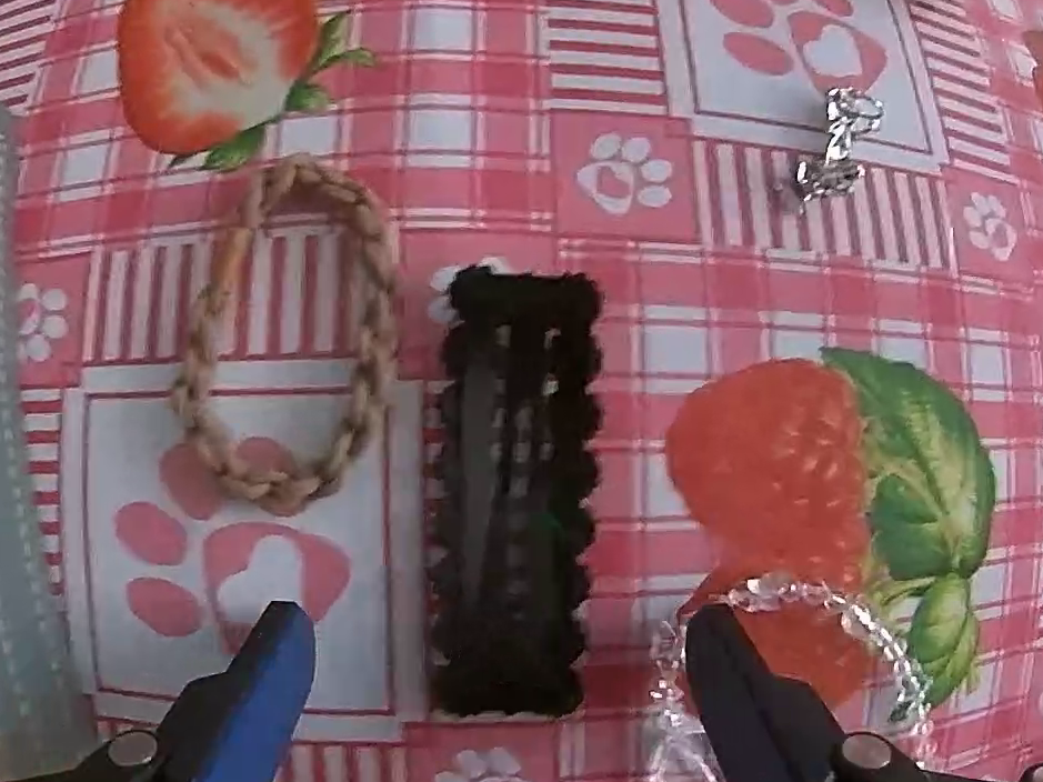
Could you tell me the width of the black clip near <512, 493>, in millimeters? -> 30 millimeters.
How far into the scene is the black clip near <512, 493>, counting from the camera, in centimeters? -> 12.3 centimeters.
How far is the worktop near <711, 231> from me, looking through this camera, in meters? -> 0.131 meters.
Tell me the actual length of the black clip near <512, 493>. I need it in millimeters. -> 81 millimeters.
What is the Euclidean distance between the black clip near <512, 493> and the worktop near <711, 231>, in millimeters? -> 67 millimeters.
